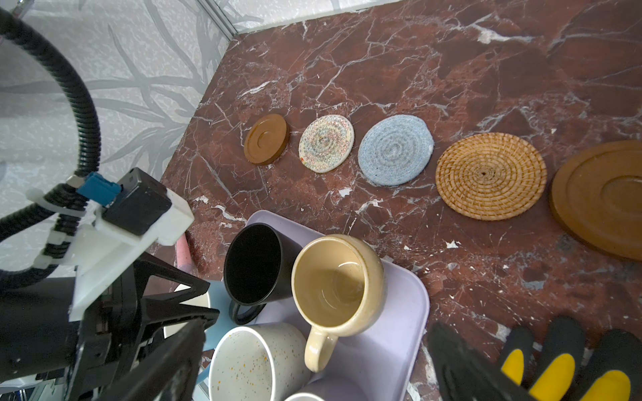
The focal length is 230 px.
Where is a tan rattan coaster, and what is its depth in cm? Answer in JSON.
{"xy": [491, 169], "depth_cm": 27.0}
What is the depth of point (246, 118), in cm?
53.8
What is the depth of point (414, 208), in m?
0.30
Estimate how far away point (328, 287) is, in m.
0.29
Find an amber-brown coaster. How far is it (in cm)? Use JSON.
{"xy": [266, 141], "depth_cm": 46.9}
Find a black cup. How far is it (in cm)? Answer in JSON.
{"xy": [261, 255], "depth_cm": 31.8}
